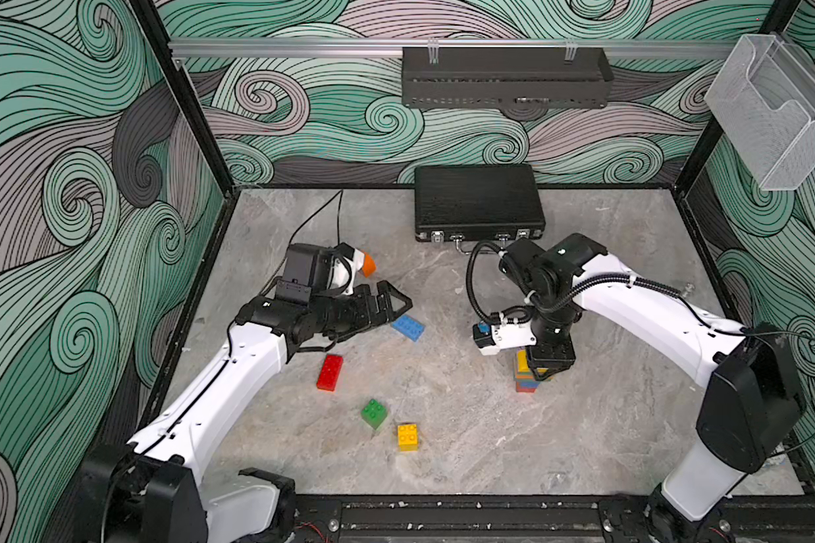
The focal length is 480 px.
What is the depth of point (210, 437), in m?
0.457
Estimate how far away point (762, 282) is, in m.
0.992
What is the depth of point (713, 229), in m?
1.155
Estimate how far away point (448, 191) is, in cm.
116.6
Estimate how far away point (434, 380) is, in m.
0.909
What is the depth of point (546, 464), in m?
0.814
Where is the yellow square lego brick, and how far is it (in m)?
(407, 435), 0.807 m
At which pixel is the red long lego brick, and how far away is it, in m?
(332, 364), 0.909 m
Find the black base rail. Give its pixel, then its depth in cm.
(555, 513), 76.9 cm
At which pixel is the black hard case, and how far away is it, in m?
(449, 201), 1.126 m
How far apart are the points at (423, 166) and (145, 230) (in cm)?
62.9
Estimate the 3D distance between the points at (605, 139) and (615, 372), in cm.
56.9
